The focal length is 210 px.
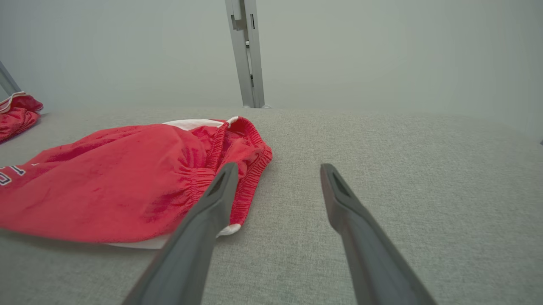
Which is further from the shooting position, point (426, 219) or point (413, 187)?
point (413, 187)

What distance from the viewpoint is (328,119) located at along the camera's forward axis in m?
0.35

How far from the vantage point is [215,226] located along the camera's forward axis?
7.9cm

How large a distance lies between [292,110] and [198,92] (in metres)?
0.45

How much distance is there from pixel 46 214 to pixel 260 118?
0.911 ft

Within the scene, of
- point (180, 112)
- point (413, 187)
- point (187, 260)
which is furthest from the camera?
point (180, 112)

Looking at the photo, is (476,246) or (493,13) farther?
(493,13)

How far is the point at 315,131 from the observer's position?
30.9 centimetres

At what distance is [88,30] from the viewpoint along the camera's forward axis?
634 mm

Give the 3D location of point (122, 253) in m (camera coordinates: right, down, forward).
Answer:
(-0.127, 0.087, 0.174)

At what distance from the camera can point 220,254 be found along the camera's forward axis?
16.9 centimetres

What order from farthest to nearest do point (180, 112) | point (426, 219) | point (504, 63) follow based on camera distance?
point (504, 63) > point (180, 112) > point (426, 219)

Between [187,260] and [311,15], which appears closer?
[187,260]

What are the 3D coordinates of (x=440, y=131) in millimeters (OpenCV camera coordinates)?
(247, -30, 299)

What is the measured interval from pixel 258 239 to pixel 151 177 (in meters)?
0.11

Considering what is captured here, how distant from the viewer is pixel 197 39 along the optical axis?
1.992 ft

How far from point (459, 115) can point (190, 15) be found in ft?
2.21

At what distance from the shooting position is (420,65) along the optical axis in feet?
1.82

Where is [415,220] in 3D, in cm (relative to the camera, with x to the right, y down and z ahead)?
(12.8, 6.1, 18.2)

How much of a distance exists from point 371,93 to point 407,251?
557 mm

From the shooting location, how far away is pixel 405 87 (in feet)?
1.95

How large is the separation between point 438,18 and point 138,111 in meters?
0.72

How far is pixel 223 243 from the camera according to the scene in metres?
0.18
